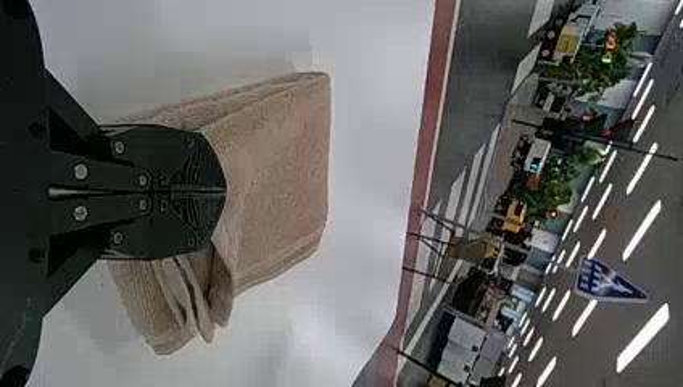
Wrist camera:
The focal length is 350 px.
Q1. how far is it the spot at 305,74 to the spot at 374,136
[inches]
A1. around 7.9 inches

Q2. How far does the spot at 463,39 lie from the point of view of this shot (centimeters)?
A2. around 328.5 centimeters

